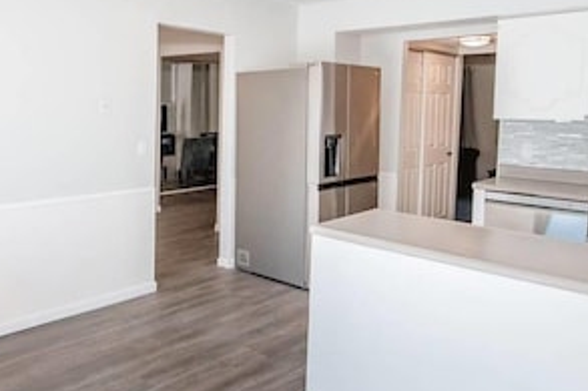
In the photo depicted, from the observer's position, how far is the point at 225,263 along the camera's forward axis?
5.07m

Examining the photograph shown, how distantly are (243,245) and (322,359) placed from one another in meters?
2.25

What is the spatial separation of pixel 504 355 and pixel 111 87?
2759 millimetres

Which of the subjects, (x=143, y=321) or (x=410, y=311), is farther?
(x=143, y=321)

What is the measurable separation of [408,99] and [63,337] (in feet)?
13.8

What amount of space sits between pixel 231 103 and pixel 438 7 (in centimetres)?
184

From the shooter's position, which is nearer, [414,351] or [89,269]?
[414,351]

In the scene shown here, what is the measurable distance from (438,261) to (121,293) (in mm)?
2439

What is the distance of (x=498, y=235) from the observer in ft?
9.03

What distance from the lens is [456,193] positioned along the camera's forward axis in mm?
7395

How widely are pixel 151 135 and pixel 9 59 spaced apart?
1288mm

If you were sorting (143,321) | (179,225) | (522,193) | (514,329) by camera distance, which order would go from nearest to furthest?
(514,329) → (143,321) → (522,193) → (179,225)

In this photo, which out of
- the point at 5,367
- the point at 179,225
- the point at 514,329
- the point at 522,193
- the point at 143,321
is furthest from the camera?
the point at 179,225

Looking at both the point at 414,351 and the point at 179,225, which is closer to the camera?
the point at 414,351

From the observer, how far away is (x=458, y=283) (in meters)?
2.38

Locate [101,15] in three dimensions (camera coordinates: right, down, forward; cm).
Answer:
(-132, -125, 351)

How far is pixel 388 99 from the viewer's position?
5.99 meters

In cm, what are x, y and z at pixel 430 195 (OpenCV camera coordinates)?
(138, -3, 655)

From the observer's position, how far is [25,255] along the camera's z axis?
10.7 ft

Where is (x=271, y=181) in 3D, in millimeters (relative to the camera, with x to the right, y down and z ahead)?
(-223, -127, 4713)

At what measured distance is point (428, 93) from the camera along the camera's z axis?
6316 mm

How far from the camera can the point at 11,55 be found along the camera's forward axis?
2.99 metres

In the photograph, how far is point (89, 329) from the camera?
3437 mm
